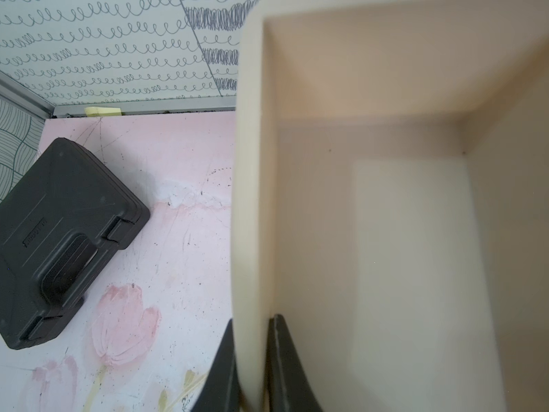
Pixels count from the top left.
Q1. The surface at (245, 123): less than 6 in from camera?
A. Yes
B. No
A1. A. Yes

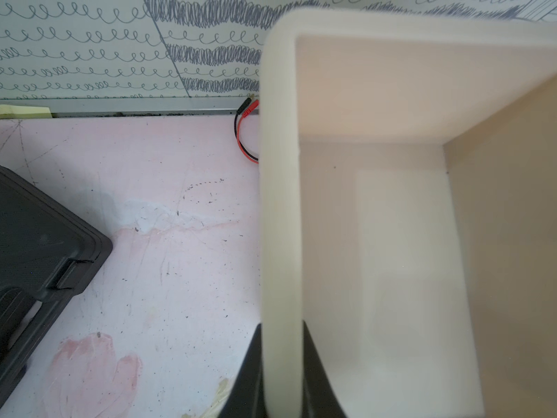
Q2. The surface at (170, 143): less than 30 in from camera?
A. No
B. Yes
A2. B. Yes

